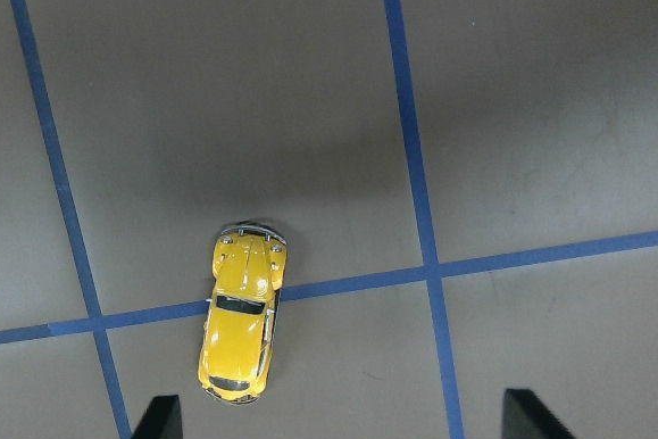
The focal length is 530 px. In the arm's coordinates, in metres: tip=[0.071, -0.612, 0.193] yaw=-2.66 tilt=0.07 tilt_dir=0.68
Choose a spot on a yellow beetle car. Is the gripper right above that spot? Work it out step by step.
Yellow beetle car: pixel (250, 251)
Where the gripper would land: (336, 265)
Error right in the image: about -0.056 m
Error up in the image: about 0.014 m
Image right, in the arm's axes = (cos(yaw), sin(yaw)) = (cos(-2.66), sin(-2.66)) = (-0.886, -0.463)
Image up, in the arm's axes = (-sin(yaw), cos(yaw)) = (0.463, -0.886)
Move = error right * image right + error up * image up = -0.056 * (-0.886, -0.463) + 0.014 * (0.463, -0.886) = (0.056, 0.014) m
Goal = tip + move = (0.071, -0.612) + (0.056, 0.014) = (0.127, -0.598) m
Distance to move = sqrt(0.056^2 + 0.014^2) = 0.058 m
Lined up (within 0.02 m)? 0.058 >= 0.02, so no
